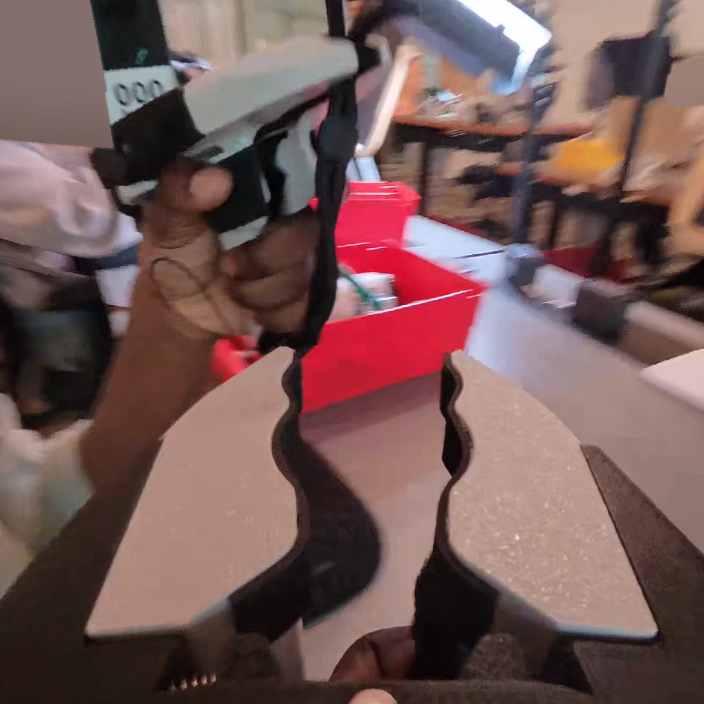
Estimate the depth separation of point (10, 375) relative to point (456, 582). In centimeters, please. -> about 99.2 centimeters
How far apart, point to point, are point (466, 21) and point (10, 375)? In centimeters, please. -> about 110.5 centimeters
What's the camera's distance to point (85, 279)? In centimeters, please. -> about 94.2 centimeters
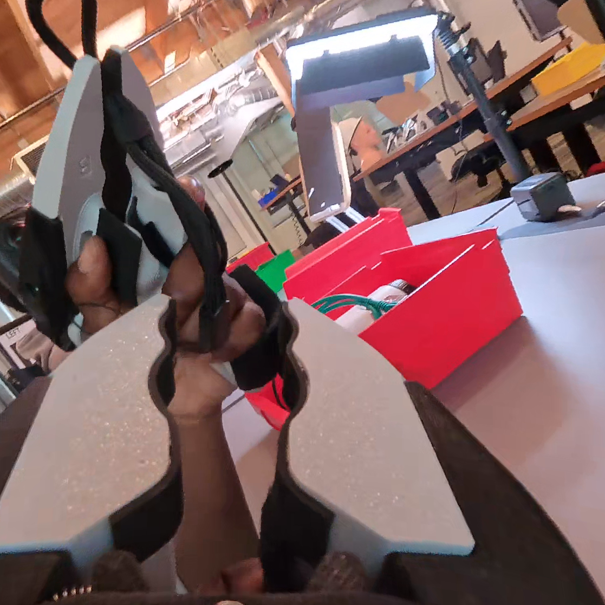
Estimate the depth separation of point (490, 75) relative to point (106, 448). In centimeters, please. -> about 353.5 centimeters
How far apart, point to point, are point (551, 433) and point (490, 75)? In centimeters, please. -> about 386.1 centimeters
What's the camera's distance to point (270, 450)? In centimeters, please. -> about 53.6 centimeters
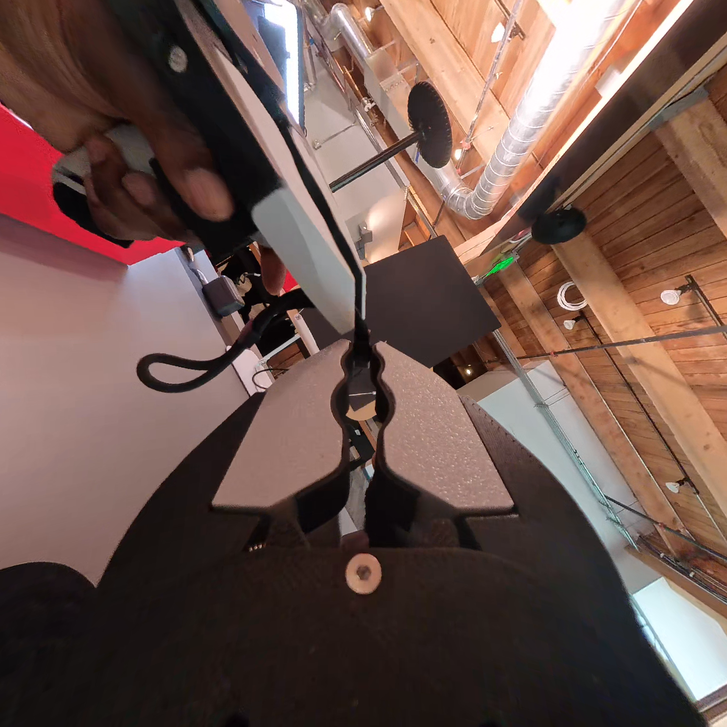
Estimate the depth separation of point (629, 481) relative to point (718, 20). In centimeters, please. -> about 294.6 centimeters
How far apart, point to point, are point (407, 364) and point (95, 418)? In centimeters, please. -> about 31.3 centimeters
What's the camera's distance to point (621, 514)? In centimeters, please. -> about 460.2 centimeters
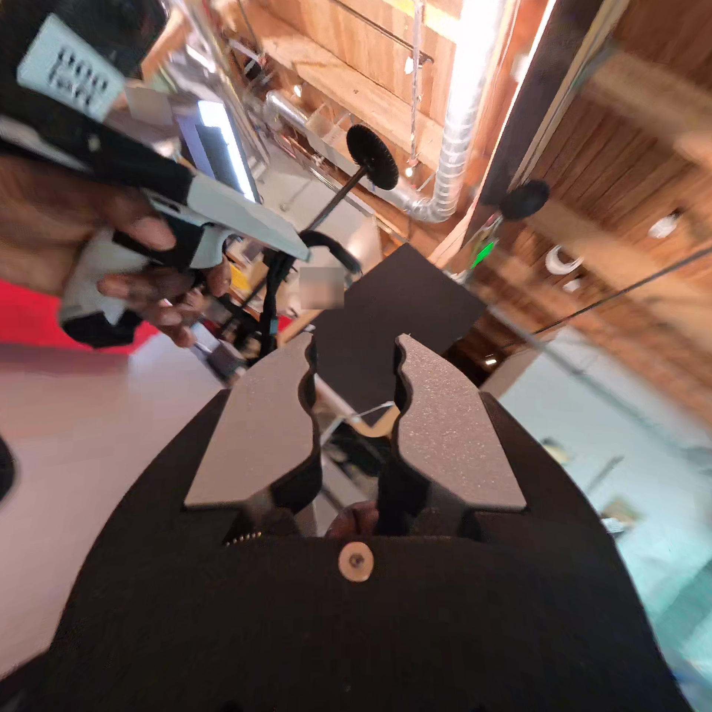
Estimate the depth separation of point (225, 94) relative to point (282, 461). In centimeters, please. -> about 428.7 centimeters
How far apart, point to point, are point (13, 424) and point (650, 489)? In centimeters, please. -> about 609.0 centimeters
What's the camera's distance to point (363, 62)? In centimeters, please. -> about 340.7 centimeters
